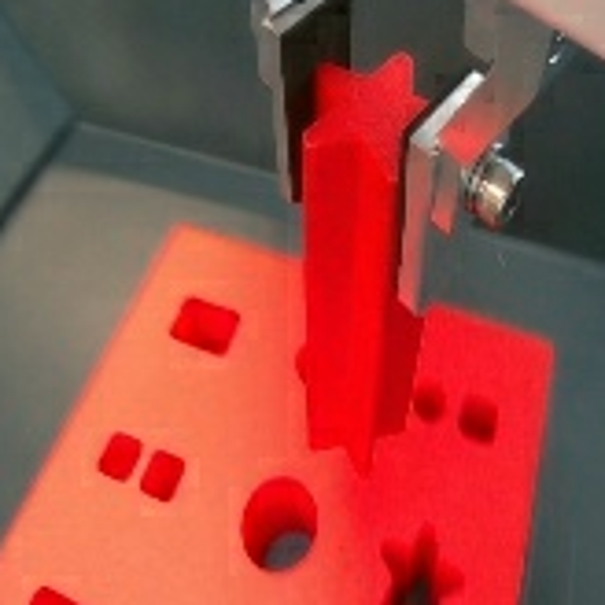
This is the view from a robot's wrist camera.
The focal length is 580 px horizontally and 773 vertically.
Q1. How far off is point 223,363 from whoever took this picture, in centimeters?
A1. Estimated at 31.3 cm.

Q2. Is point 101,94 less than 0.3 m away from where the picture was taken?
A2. Nope.

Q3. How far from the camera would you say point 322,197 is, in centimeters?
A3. Somewhere near 13.2 cm.

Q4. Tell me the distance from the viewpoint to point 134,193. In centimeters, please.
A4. About 46.3 cm from the camera.

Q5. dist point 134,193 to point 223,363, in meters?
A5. The distance is about 0.196 m.

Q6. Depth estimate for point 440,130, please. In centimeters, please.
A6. Roughly 10.7 cm from the viewpoint.

